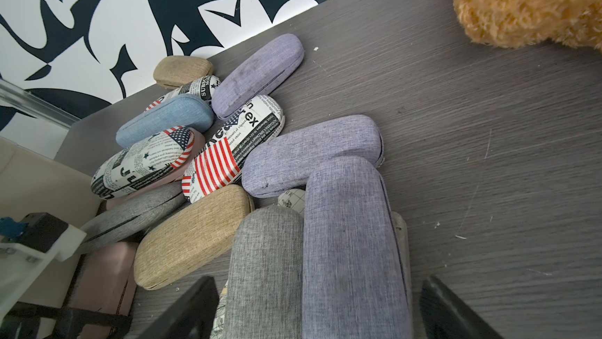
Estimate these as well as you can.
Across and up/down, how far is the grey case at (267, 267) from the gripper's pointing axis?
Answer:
38 mm left, 51 mm down.
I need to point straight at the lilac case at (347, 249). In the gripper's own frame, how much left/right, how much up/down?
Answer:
15 mm right, 30 mm down.
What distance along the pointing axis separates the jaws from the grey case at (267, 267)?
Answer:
Around 49 mm.
